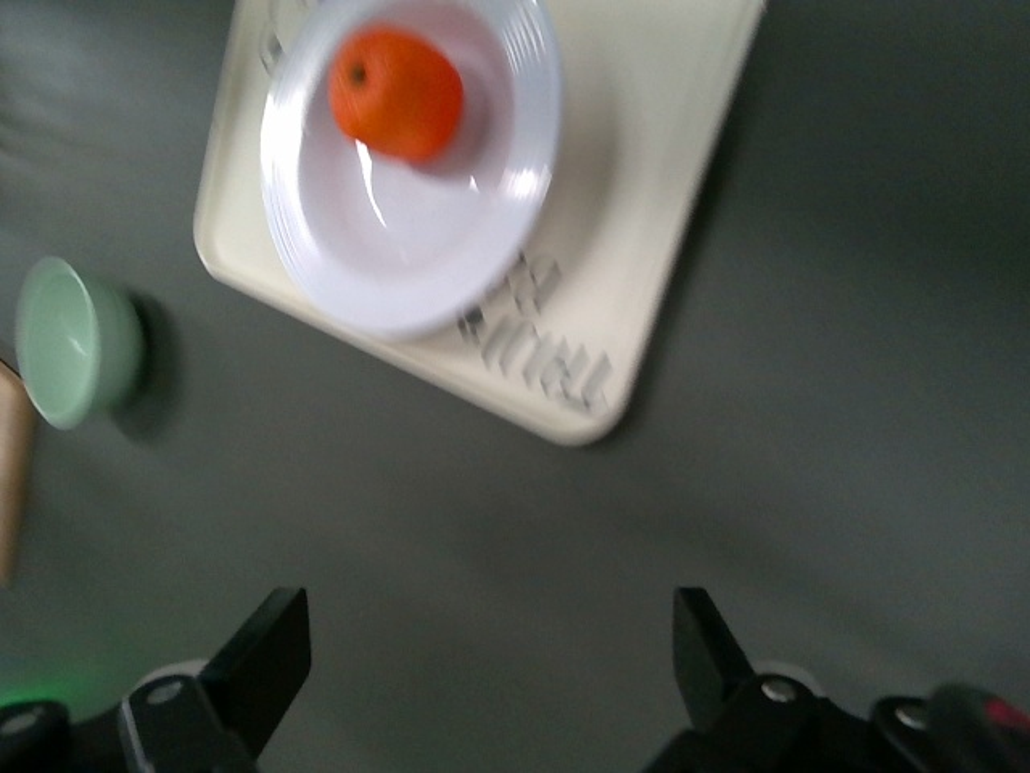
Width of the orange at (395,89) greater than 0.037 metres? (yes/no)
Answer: yes
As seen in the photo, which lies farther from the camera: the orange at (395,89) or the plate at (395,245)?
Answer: the plate
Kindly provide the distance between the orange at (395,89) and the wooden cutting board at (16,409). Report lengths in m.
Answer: 0.614 metres
